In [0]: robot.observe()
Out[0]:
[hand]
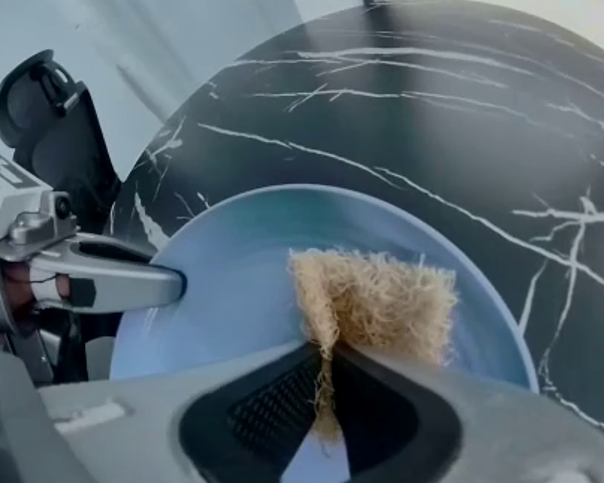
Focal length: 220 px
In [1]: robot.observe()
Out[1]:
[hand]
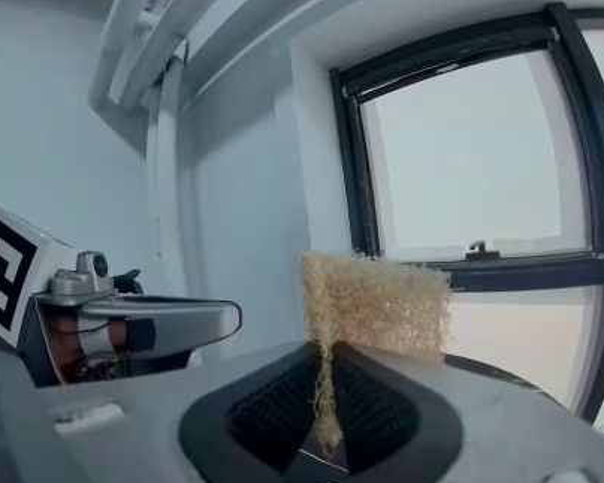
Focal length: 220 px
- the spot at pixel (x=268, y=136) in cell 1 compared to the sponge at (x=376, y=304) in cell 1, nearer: the sponge at (x=376, y=304) in cell 1
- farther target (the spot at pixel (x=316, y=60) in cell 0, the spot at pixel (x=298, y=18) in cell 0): the spot at pixel (x=298, y=18) in cell 0
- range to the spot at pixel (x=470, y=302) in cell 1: 67.6 cm
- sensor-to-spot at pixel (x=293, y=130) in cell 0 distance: 20.1 cm
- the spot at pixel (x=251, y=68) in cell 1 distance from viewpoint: 78.5 cm
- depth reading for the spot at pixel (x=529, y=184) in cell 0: 9.7 cm
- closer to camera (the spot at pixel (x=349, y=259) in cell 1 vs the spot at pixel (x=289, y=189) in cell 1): the spot at pixel (x=349, y=259) in cell 1
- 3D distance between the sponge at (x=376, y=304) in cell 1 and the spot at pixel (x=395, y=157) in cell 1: 87.0 cm
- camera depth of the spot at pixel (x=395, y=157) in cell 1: 81.4 cm
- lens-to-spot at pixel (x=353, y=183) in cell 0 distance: 15.2 cm
